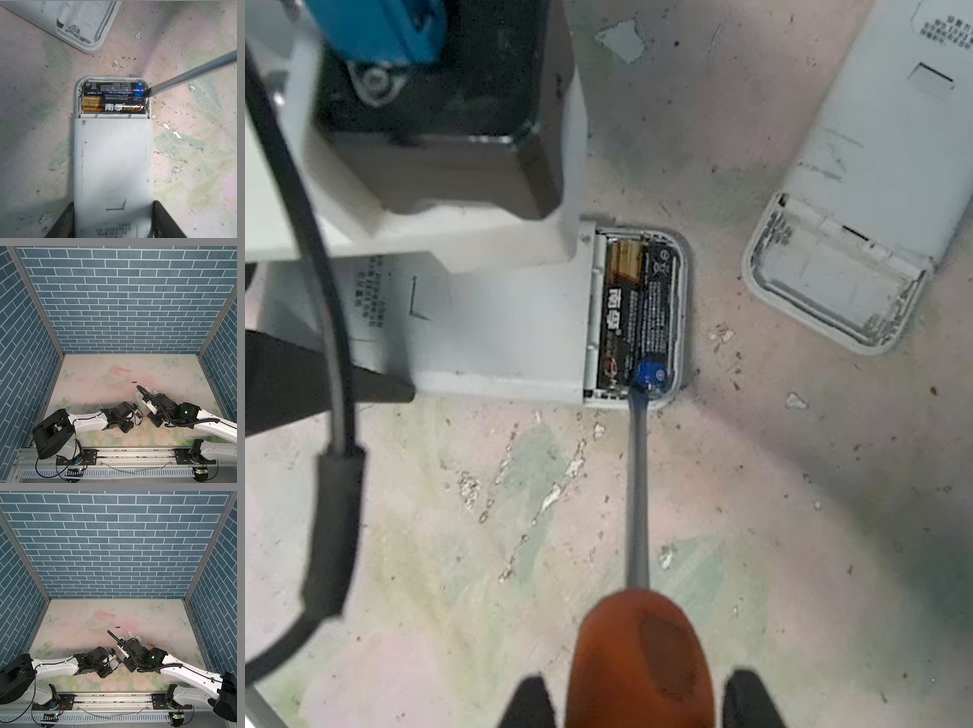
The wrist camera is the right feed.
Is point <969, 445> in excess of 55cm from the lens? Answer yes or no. No.
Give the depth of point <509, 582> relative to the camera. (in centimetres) About 23.1cm from the camera.
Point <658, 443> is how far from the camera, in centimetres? 23.0cm.
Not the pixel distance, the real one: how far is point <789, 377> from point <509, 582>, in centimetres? Around 11.0cm, point to point.
